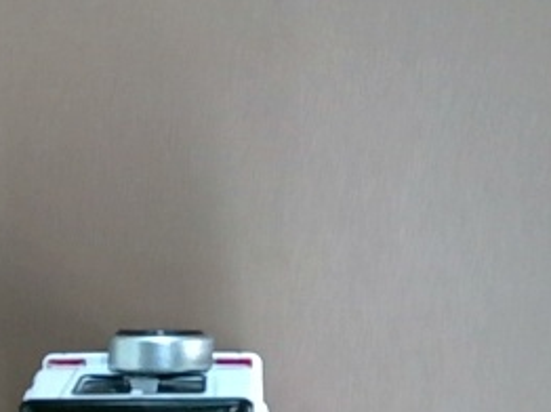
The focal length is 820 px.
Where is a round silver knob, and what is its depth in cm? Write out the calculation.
Pixel: (137, 352)
Endpoints: (108, 352), (211, 352)
Size in pixels = 211 - 108 = 103 px
Physical size ≈ 2.0 cm
Distance from the camera = focal length * physical size / size in pixels = 820 * 2.0 / 103 = 15.9 cm
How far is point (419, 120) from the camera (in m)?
0.197
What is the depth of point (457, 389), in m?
0.194
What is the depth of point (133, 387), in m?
0.153
